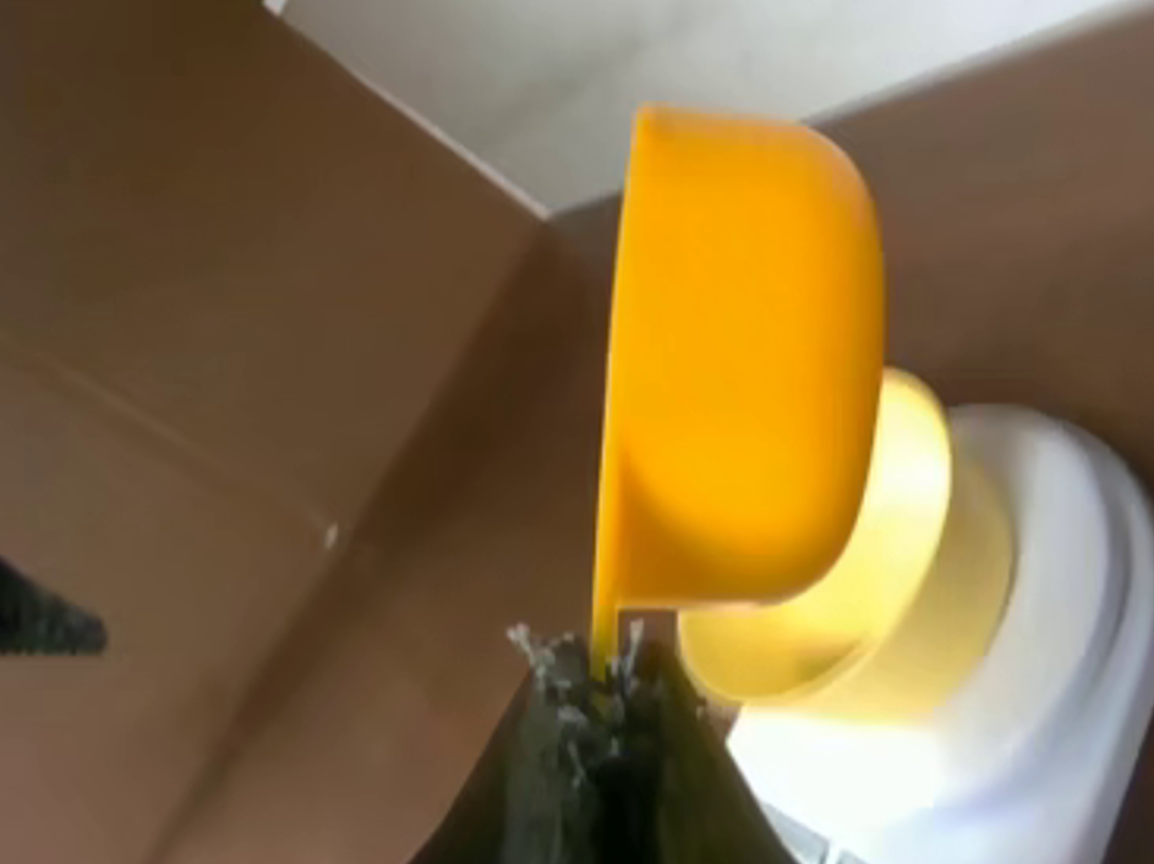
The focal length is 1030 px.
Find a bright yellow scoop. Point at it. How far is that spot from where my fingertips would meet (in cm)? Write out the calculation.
Where the fingertips would meet: pixel (620, 690), depth: about 9.5 cm
Bright yellow scoop: pixel (745, 310), depth: about 9.5 cm
Forward = object depth - fingertip depth = 9.5 - 9.5 = 0.0 cm
Right of the fingertips: about 1.2 cm
Down from the fingertips: about -3.5 cm
Distance = sqrt(forward^2 + right^2 + down^2) = sqrt(0.0^2 + 1.2^2 + (-3.5)^2) = 3.7 cm
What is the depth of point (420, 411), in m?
1.08
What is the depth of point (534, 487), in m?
0.74
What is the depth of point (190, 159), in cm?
101.1
